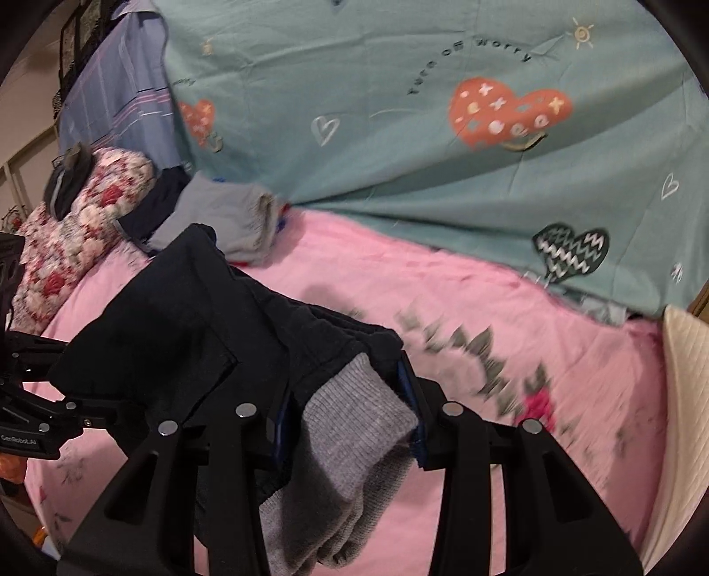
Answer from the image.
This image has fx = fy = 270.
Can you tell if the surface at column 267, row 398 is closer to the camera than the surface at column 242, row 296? yes
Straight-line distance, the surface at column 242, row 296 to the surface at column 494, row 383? 282 millimeters
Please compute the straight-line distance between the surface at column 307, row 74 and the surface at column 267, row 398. 431 millimeters
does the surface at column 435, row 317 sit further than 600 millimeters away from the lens no
